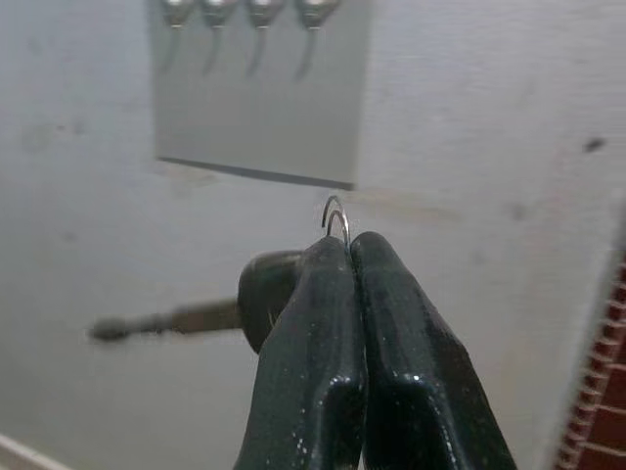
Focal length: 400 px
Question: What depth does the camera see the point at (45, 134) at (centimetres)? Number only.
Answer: 63.8

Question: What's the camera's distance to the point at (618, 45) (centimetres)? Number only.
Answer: 35.2

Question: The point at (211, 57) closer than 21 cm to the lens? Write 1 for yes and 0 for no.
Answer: 0

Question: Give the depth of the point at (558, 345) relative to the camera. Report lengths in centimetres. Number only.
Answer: 44.2

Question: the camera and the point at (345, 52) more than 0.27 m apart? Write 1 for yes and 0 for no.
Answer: 1

